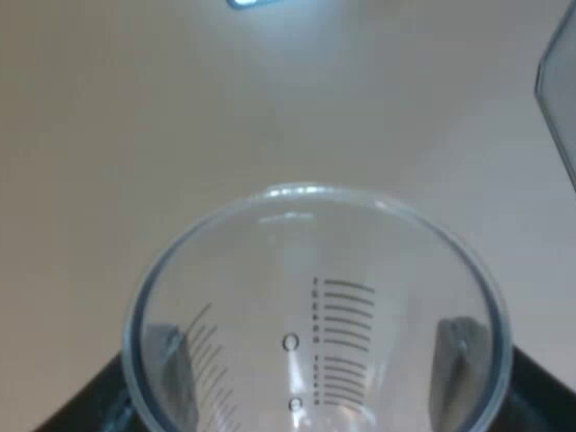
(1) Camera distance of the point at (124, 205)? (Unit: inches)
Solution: 23.6 in
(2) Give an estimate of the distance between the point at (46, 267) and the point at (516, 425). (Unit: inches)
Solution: 21.7 in
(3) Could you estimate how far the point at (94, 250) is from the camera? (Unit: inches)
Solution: 23.0 in
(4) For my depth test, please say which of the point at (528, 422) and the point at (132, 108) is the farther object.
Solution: The point at (132, 108)
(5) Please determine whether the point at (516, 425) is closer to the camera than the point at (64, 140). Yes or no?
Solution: Yes
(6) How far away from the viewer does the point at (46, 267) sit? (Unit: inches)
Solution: 22.6 in
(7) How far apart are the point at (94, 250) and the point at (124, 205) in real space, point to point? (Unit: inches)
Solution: 2.0 in
